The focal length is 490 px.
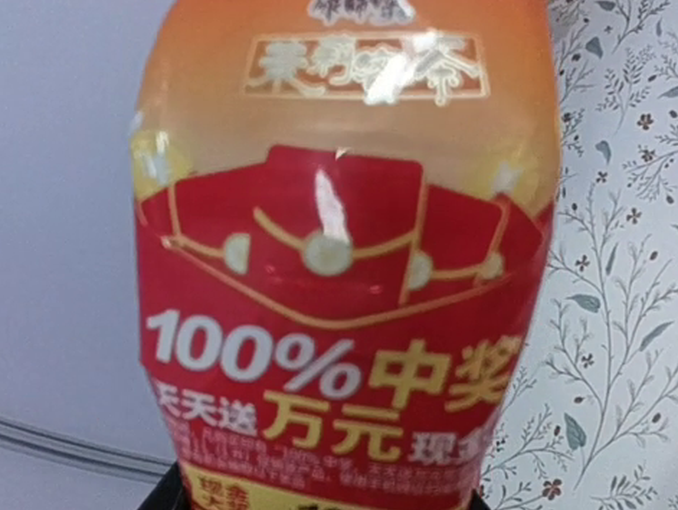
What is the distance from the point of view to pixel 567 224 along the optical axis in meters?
0.426

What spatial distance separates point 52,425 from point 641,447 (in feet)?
2.272

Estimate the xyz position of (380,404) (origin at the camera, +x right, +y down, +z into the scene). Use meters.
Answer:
(0.004, 0.016, 0.050)

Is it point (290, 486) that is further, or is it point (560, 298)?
point (560, 298)

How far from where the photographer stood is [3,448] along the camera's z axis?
521mm

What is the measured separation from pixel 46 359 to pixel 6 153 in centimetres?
27.7

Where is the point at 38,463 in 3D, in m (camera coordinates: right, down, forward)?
(-0.401, 0.289, 0.538)

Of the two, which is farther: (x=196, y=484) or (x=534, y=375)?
(x=534, y=375)

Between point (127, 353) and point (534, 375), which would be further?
point (127, 353)

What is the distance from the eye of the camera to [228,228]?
4.8cm

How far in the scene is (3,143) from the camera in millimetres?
502

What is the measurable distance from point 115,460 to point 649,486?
0.656 m

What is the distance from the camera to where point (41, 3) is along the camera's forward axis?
1.602ft

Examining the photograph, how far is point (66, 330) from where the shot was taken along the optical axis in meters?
0.580

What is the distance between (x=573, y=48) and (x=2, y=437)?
0.864 metres

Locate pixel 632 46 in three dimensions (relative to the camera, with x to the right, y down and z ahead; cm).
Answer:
(30.3, -20.6, 40.9)

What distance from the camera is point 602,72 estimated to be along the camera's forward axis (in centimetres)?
43.5

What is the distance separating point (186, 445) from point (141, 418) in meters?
0.682

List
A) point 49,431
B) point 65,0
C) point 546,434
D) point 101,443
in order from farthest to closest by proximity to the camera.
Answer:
point 101,443 → point 49,431 → point 65,0 → point 546,434

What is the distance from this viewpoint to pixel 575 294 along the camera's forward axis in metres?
0.398

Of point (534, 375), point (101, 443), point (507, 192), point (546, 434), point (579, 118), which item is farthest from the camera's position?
point (101, 443)

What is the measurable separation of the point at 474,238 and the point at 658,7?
532 mm

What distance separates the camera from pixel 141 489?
0.610 metres
